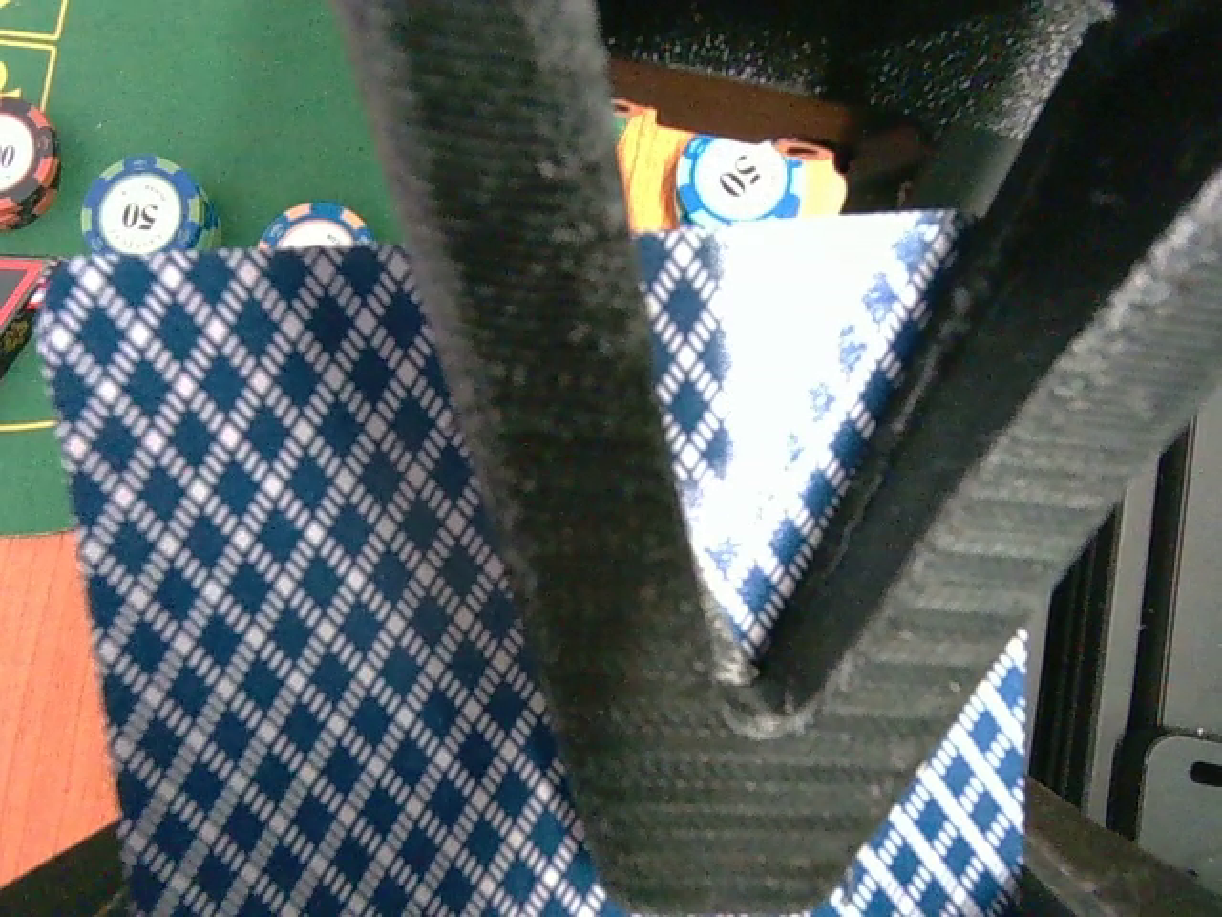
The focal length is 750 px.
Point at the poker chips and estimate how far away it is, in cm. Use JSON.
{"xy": [140, 207], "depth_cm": 23.8}
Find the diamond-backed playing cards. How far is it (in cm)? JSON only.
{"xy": [268, 574], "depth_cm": 4.8}
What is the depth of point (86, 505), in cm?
4.6
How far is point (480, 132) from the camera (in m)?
0.04
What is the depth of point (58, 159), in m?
0.25
